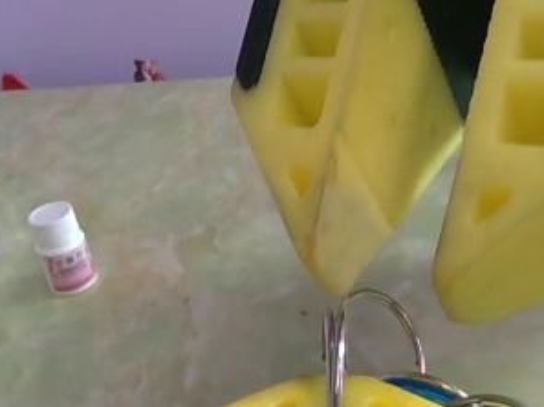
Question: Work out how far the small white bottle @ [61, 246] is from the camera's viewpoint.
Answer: Looks like 41.5cm.

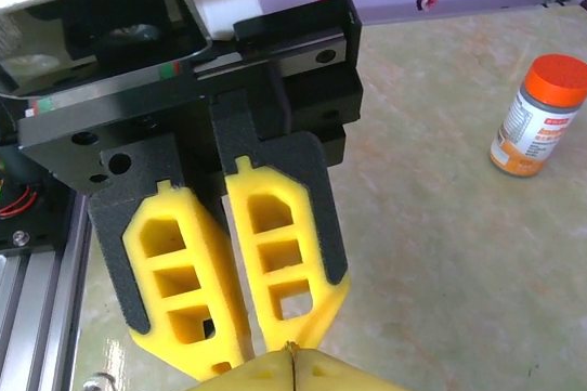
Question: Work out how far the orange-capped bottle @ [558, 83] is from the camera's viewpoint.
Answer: Looks like 34.5cm.

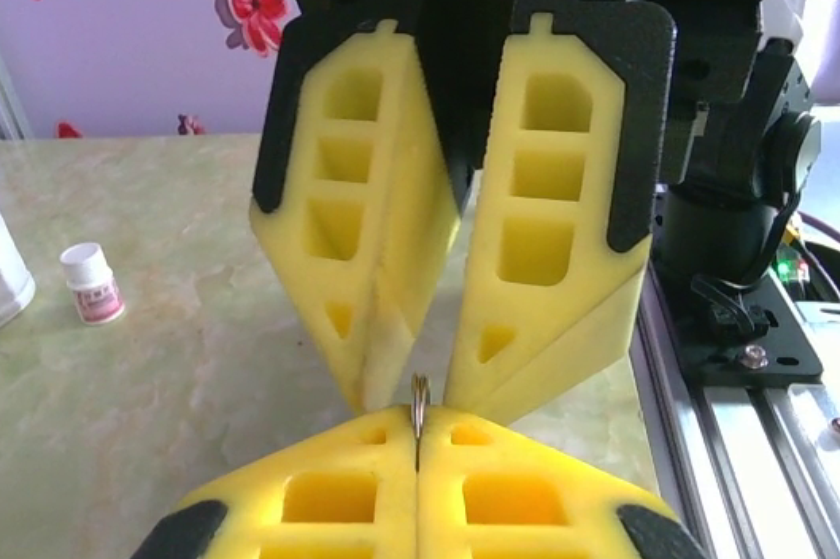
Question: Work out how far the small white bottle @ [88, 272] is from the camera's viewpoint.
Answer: Looks like 40.4cm.

